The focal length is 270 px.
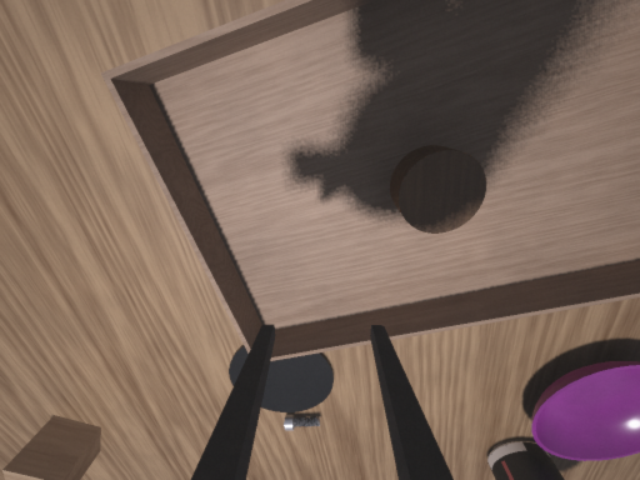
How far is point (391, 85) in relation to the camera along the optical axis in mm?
138

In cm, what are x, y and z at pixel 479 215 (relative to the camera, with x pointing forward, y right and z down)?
(16.4, 9.7, -1.5)

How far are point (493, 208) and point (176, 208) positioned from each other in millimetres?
180

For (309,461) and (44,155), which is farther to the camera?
(309,461)

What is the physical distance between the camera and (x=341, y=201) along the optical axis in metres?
0.164

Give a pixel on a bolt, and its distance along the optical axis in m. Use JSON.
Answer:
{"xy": [295, 421], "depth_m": 0.248}

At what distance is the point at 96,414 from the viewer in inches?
10.65

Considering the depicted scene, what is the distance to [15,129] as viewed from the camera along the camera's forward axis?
0.159 m

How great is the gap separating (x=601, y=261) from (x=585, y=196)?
0.163 feet

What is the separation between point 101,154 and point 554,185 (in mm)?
266

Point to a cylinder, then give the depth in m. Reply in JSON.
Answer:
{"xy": [438, 188], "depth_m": 0.134}

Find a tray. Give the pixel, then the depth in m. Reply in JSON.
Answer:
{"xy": [330, 134], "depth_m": 0.149}

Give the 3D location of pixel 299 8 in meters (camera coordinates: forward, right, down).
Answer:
(0.107, -0.008, -0.092)

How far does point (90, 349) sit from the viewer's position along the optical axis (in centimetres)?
23.2

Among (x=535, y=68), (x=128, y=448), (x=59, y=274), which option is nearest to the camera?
(x=535, y=68)

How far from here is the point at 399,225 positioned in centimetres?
16.9

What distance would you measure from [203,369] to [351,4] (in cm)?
27.3

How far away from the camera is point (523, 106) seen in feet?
0.455

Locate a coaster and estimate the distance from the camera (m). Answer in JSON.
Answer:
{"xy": [291, 381], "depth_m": 0.231}

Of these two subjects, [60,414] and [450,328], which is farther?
[60,414]

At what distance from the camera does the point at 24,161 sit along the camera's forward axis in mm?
167

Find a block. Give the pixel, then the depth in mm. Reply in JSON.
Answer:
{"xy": [56, 451], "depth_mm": 253}

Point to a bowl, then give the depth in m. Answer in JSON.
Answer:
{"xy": [591, 413], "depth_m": 0.229}
